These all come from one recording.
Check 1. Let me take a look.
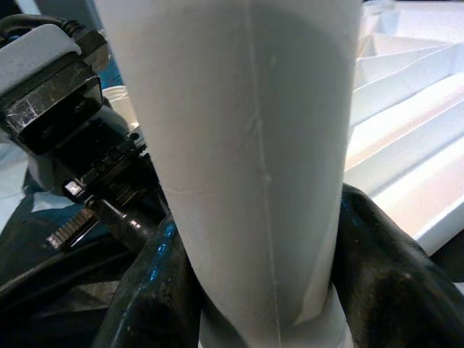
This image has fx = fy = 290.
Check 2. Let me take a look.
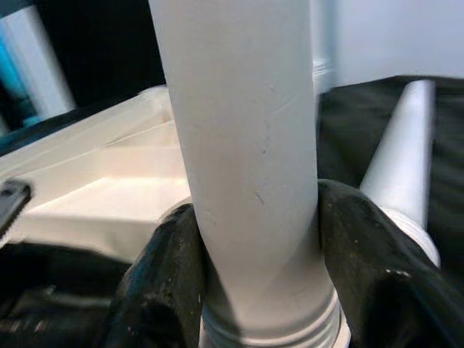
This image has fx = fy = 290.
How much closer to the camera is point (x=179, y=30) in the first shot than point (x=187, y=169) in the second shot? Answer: 2.3 cm
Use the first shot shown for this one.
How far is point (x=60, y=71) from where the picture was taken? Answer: 11.2 cm
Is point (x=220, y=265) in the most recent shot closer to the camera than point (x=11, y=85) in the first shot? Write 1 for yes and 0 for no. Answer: 1
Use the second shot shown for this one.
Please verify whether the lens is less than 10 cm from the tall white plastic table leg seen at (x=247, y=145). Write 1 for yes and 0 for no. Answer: 1
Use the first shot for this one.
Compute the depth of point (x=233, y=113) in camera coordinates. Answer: 6.2 cm
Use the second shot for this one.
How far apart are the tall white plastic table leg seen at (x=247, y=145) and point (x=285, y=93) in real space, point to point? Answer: 1.5 cm
